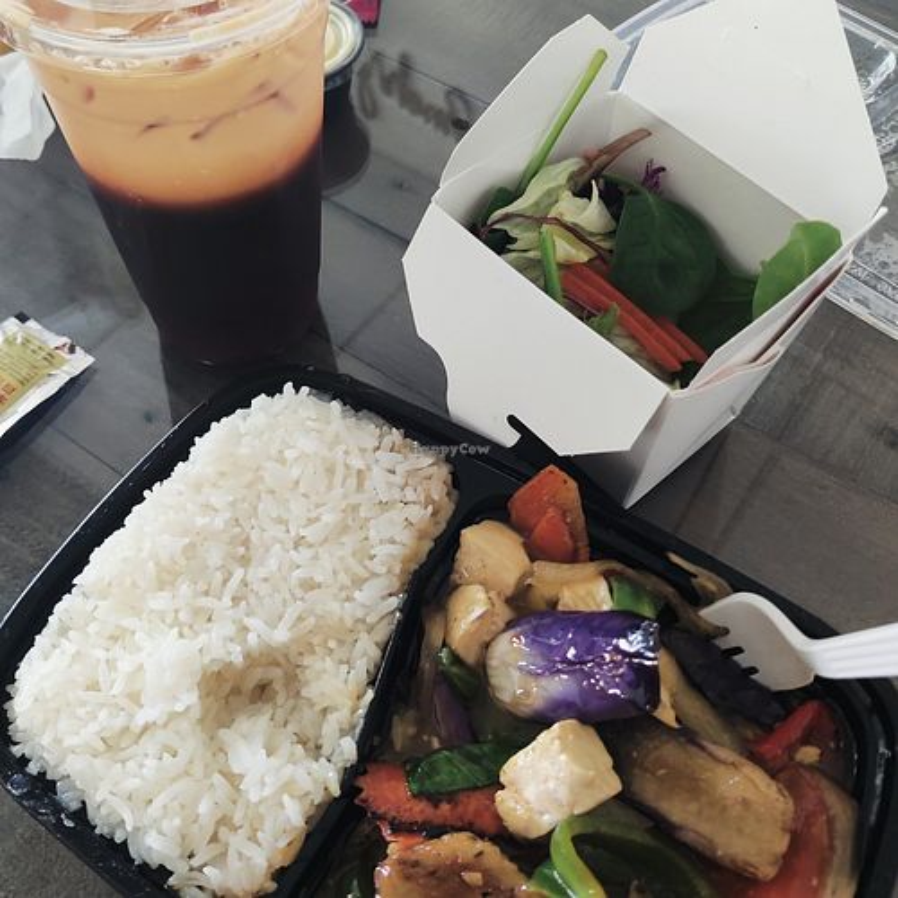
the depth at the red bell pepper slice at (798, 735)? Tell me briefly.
The depth is 0.485 meters.
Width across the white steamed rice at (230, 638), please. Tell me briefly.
0.103 meters wide.
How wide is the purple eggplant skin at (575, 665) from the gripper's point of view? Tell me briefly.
About 0.035 meters, judging by the image.
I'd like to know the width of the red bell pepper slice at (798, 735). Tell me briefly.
About 0.016 meters across.
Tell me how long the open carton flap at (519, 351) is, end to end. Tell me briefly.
I make the open carton flap at (519, 351) about 0.100 meters.
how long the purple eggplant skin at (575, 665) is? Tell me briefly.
I'd say 0.052 meters.
